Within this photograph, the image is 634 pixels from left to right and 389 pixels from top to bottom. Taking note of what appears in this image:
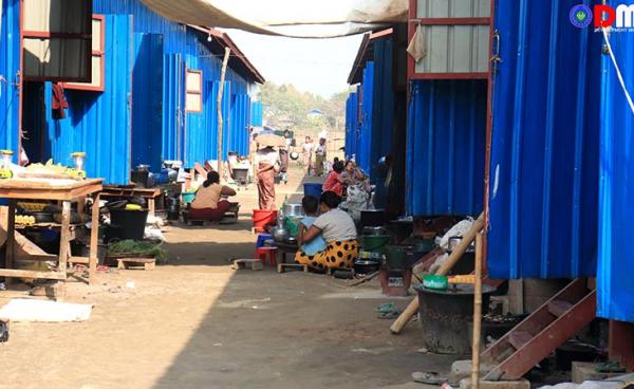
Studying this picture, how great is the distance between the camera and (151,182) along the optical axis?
645 inches

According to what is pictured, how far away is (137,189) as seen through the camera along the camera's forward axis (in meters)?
15.6

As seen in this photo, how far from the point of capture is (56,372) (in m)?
6.61

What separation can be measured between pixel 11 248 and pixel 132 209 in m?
3.23

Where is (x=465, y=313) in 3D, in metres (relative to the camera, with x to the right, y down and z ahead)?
(1.06, 0.85, 7.21)

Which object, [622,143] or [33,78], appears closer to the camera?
[622,143]

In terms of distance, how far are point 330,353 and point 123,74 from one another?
7.80m

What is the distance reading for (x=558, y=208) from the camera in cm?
601

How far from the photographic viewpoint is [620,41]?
5.08 metres

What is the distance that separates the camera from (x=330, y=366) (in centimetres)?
695

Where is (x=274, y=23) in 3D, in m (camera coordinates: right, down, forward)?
(-0.48, -1.91, 11.30)

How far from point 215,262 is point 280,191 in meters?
16.5

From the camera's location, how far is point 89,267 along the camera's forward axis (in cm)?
1067

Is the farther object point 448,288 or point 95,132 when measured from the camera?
point 95,132

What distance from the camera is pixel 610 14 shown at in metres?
5.16

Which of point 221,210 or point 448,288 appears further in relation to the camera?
point 221,210

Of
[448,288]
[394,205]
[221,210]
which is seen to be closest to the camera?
[448,288]

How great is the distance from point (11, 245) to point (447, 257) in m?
4.47

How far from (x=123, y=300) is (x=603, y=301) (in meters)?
5.56

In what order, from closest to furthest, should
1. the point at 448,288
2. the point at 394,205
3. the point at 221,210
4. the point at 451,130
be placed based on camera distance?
the point at 448,288 → the point at 451,130 → the point at 394,205 → the point at 221,210

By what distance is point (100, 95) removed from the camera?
1413 cm

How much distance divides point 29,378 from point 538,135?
3.52m

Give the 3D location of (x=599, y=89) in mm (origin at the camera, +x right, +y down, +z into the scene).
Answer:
(1649, -613, 5898)
